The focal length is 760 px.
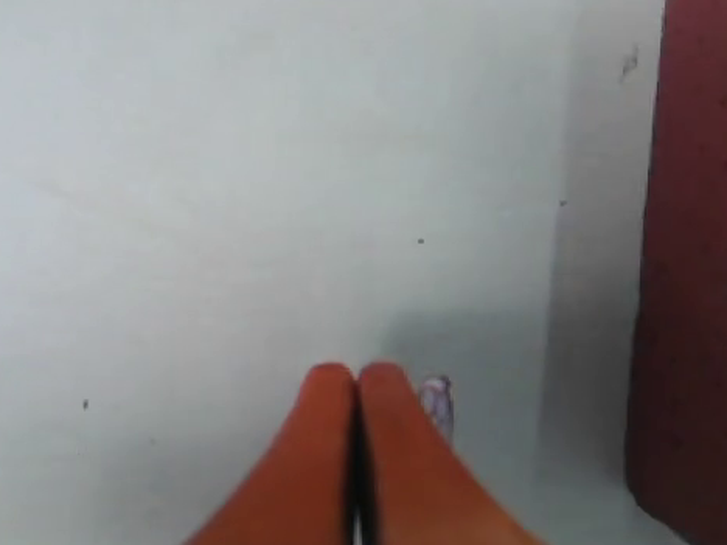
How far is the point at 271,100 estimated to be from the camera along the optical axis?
0.139 m

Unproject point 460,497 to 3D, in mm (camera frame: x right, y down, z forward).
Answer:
(10, 23, 81)

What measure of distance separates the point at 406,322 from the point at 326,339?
0.054 ft

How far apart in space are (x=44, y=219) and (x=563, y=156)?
0.102 metres

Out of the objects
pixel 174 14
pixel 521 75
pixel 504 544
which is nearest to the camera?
pixel 504 544

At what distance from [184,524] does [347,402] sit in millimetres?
63

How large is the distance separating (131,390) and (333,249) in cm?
4.5

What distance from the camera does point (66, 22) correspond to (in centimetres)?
12.7

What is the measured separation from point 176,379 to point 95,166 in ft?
0.136

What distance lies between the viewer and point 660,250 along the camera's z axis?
0.161m

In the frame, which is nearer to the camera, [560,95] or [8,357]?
[8,357]

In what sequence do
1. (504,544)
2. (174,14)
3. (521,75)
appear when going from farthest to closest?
(521,75) → (174,14) → (504,544)

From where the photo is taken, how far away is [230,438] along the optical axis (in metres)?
0.148

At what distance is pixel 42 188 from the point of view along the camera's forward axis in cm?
13.1

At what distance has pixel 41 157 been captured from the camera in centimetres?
13.0

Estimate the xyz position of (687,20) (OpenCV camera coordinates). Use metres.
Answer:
(0.065, -0.051, 0.154)

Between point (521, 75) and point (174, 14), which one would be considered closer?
point (174, 14)

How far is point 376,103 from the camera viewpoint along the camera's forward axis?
14.5cm

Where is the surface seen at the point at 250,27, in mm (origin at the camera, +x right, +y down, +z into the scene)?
(-20, -45, 136)

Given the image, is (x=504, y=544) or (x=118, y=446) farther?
(x=118, y=446)

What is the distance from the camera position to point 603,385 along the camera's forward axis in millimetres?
170

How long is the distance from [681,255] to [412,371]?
0.058 metres

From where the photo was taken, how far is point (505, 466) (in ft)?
0.545
